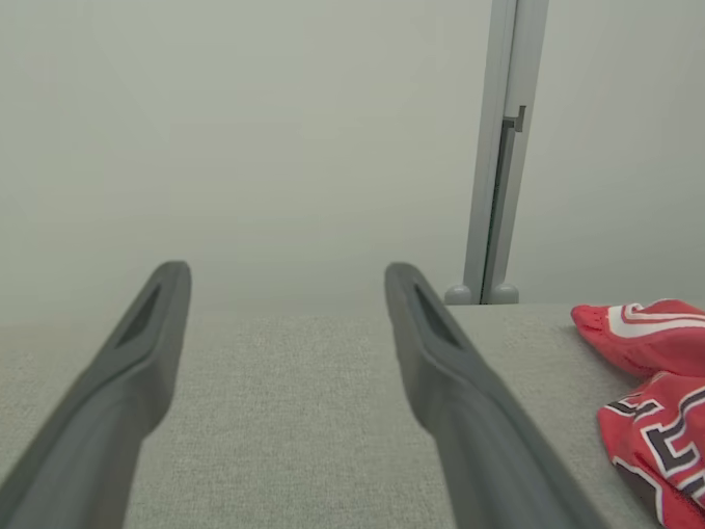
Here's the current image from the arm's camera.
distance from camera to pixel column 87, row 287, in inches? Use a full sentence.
The distance from the camera to pixel column 87, row 287 is 28.5 in.

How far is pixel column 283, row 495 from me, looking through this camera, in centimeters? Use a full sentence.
The camera sees pixel column 283, row 495 at a depth of 26.9 cm.

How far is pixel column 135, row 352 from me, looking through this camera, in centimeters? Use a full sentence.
From the lens, pixel column 135, row 352 is about 7.5 cm away.

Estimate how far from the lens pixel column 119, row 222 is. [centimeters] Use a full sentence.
Pixel column 119, row 222 sits 68.7 cm from the camera.

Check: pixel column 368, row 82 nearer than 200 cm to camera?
yes

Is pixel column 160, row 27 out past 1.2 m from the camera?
no

